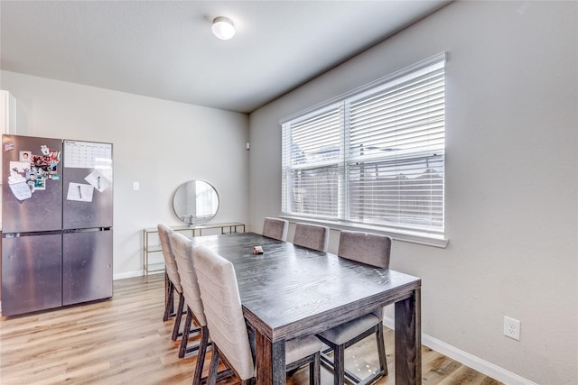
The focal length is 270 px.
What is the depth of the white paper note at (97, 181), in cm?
293.6
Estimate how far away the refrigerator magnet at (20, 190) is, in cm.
257.6
